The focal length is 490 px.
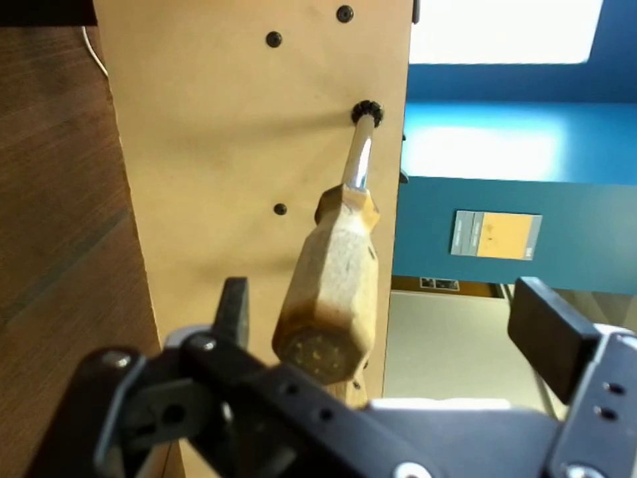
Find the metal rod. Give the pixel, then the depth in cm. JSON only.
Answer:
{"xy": [359, 156], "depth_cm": 34.6}

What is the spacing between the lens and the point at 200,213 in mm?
548

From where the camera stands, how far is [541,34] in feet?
10.479

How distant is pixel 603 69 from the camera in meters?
3.179

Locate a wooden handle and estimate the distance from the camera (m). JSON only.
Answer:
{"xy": [335, 273], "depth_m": 0.188}

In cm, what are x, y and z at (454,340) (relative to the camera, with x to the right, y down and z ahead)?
(104.5, 79.1, 385.7)

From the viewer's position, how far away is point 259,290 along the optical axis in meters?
0.586

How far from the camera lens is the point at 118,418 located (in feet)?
0.289

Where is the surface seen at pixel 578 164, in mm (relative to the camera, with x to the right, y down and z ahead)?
(1158, -334, 2262)

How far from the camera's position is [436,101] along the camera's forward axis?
356.3 centimetres

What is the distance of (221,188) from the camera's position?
0.528 m

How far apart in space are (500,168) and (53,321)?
1.891 metres

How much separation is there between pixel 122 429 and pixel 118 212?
1.747m

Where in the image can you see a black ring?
[368, 107]

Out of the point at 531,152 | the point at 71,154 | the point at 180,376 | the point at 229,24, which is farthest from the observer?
the point at 531,152

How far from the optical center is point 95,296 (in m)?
1.596

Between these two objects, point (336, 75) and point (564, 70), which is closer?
point (336, 75)

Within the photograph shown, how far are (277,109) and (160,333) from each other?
357 millimetres

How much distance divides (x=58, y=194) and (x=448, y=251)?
5.527ft

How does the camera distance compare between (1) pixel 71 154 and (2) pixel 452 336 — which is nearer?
(1) pixel 71 154
